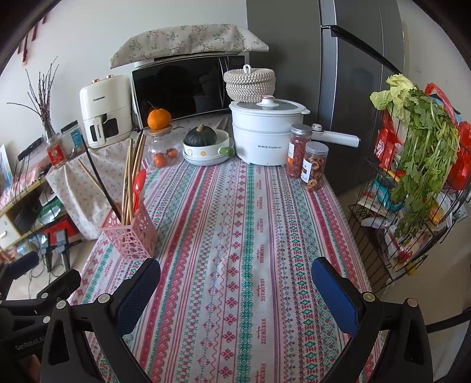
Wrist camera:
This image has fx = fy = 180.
- What is the maximum extent of the dark green squash at <201, 137>? [inches]
- I'd say 4.0 in.
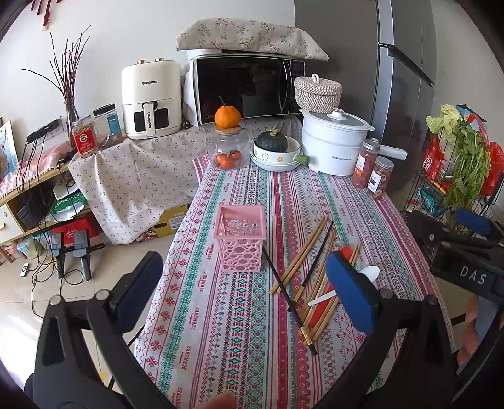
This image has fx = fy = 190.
- What is the maximum extent of the pink lattice utensil basket at <241, 239>? [inches]
- I'd say 4.6 in.
